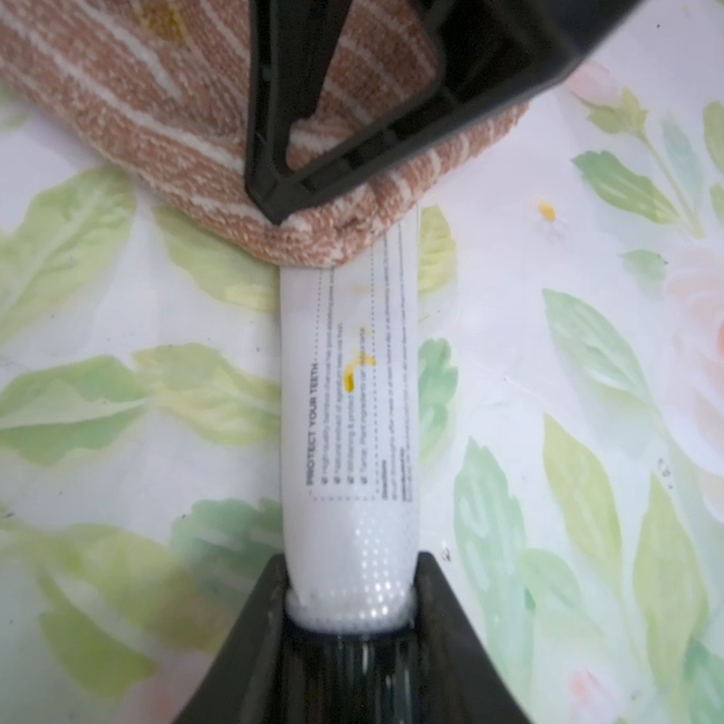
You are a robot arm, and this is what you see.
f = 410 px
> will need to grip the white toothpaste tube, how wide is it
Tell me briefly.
35 millimeters wide.
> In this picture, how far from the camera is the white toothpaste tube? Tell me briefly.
Its depth is about 114 millimeters.
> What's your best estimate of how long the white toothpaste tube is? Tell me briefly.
Around 85 millimeters long.
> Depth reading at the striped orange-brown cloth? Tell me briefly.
Somewhere near 114 millimeters.
